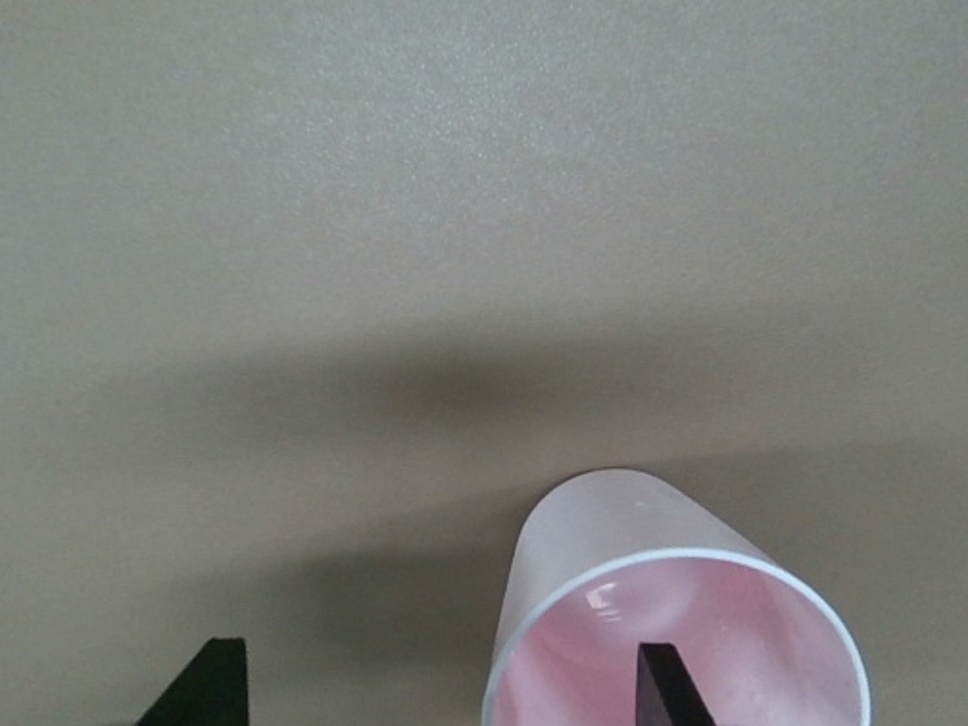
(1) What's the distance between the gripper's fingertips and the cup at (x=609, y=552)?
Solution: 4.7 cm
